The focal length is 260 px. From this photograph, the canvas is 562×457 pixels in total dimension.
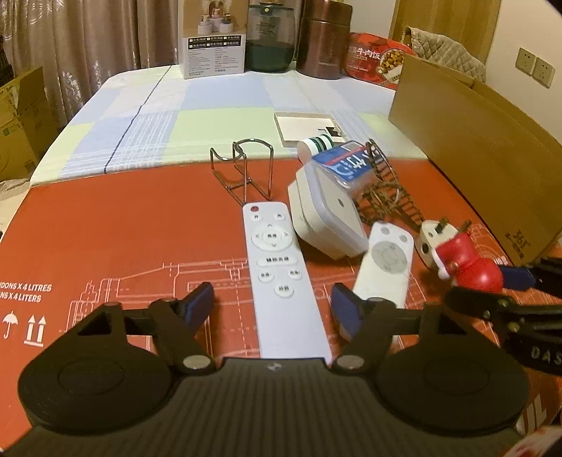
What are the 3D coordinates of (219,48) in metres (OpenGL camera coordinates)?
(-0.112, 0.352, -0.435)

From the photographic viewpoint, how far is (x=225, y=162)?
0.907ft

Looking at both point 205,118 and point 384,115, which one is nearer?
point 205,118

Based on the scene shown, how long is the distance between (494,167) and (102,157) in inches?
18.50

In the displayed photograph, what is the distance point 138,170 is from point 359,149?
9.55 inches

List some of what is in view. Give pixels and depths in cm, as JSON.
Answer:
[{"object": "long remote", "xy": [281, 277], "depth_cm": 16.9}]

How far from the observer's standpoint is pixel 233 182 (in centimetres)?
25.5

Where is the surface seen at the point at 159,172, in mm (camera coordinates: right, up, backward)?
(-121, 55, -257)

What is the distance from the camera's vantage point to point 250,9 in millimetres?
408

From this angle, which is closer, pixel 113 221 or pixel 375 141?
pixel 113 221

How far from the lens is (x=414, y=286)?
19.0 cm

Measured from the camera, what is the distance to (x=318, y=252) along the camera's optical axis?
8.12 inches

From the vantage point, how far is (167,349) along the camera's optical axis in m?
0.07

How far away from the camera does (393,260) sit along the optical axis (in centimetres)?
18.7

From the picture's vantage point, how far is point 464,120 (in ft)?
0.81

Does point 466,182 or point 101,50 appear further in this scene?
point 101,50

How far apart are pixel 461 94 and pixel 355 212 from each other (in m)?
0.23

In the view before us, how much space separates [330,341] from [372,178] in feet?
0.53
